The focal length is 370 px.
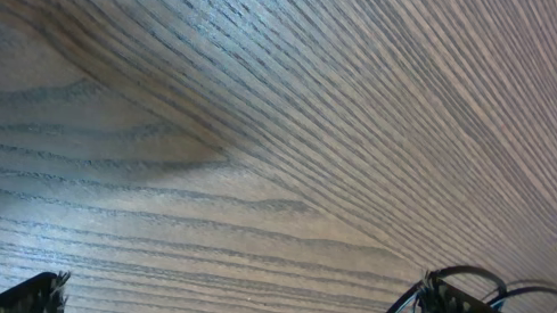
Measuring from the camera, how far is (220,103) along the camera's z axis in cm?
14.7

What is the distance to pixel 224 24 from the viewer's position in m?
0.134

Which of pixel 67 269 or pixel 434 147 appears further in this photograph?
pixel 434 147

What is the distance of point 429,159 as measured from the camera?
217mm

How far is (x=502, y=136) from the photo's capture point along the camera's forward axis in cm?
23.5

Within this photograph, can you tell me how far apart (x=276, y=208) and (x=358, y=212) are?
0.054 meters

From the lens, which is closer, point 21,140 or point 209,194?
point 21,140

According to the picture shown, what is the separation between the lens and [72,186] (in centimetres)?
13.6

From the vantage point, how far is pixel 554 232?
329mm

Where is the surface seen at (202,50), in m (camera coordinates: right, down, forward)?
(-0.028, -0.039, 0.135)

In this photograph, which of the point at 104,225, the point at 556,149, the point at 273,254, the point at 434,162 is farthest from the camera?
the point at 556,149

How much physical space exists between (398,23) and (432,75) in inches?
1.46

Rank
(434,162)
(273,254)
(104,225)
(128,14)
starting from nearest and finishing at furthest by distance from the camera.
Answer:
(128,14), (104,225), (273,254), (434,162)

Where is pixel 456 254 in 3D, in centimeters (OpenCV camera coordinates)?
(12.9, 7.2, 27.9)

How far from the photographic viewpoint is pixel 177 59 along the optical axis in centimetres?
13.2

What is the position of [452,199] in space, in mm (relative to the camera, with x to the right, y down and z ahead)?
(110, 28, 244)

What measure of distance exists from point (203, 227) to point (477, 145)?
168 millimetres

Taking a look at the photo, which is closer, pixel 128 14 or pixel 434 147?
pixel 128 14

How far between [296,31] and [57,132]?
0.097 m

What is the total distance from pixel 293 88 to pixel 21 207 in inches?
4.61

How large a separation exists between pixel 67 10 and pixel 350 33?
107 mm

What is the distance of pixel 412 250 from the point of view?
25.3cm

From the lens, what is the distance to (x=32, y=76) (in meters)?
0.114
